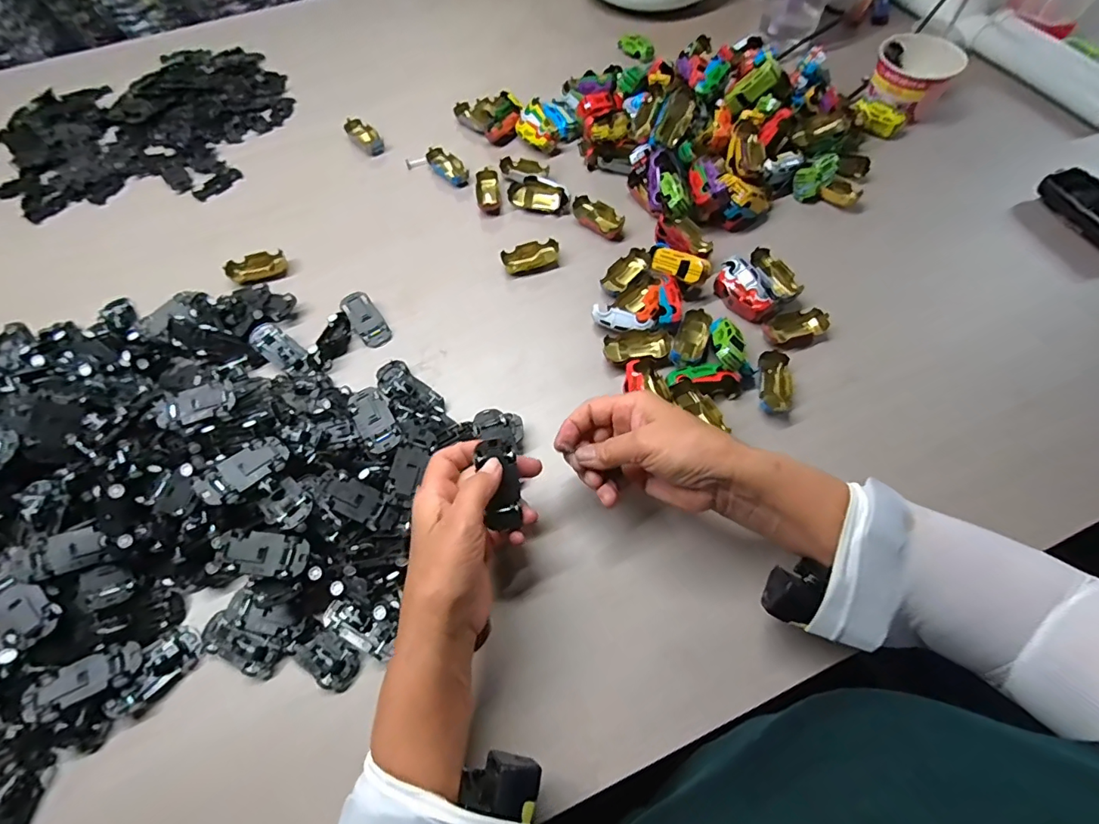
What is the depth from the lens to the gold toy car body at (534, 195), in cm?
57.9
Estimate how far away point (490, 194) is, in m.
0.587
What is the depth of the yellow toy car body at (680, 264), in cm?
50.3
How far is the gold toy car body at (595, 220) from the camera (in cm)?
56.5
